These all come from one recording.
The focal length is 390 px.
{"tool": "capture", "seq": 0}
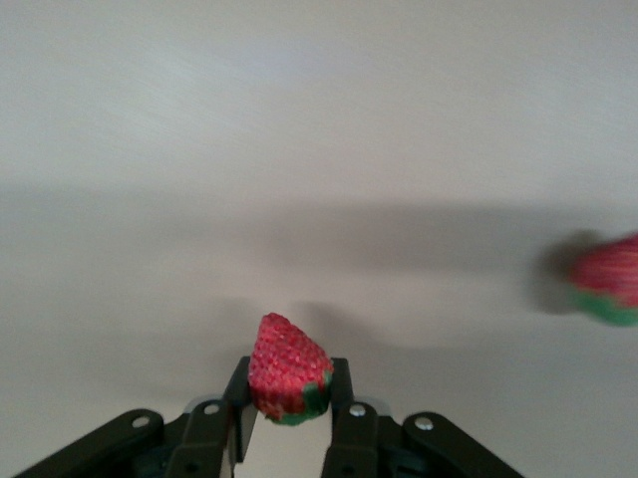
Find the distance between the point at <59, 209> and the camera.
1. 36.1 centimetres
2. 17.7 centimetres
2
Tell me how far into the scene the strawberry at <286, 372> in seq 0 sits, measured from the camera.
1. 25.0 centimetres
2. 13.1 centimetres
2
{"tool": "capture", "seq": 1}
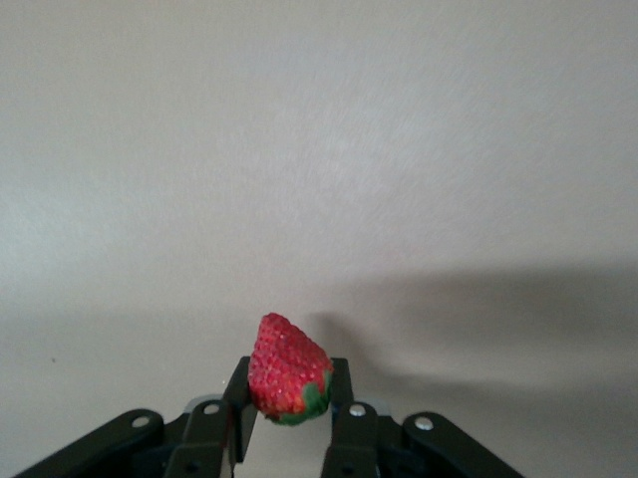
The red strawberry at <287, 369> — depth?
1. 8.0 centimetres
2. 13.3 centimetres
2
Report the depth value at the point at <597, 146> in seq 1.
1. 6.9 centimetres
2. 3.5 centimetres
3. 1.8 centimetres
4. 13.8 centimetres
4
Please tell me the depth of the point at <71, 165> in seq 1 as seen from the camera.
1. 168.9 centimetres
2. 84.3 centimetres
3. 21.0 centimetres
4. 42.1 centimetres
3
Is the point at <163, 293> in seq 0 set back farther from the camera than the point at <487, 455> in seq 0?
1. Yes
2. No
1
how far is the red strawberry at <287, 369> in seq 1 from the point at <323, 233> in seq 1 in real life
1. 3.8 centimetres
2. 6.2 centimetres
2
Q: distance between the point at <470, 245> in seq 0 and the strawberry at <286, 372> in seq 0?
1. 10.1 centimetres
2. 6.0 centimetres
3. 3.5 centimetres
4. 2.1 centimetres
1
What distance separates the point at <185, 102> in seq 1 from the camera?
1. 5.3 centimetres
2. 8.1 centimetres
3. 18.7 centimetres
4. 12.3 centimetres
3
